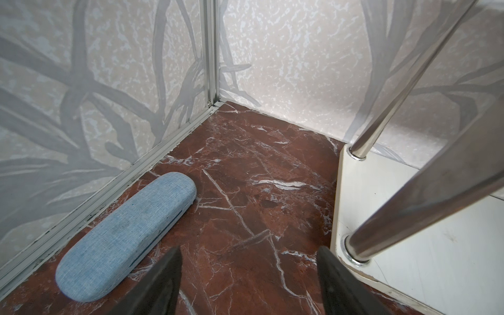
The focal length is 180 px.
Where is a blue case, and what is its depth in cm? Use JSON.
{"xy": [107, 253], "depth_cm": 18.4}
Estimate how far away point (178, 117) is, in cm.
44.8
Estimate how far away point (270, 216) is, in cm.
27.4
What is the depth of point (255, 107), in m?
0.516
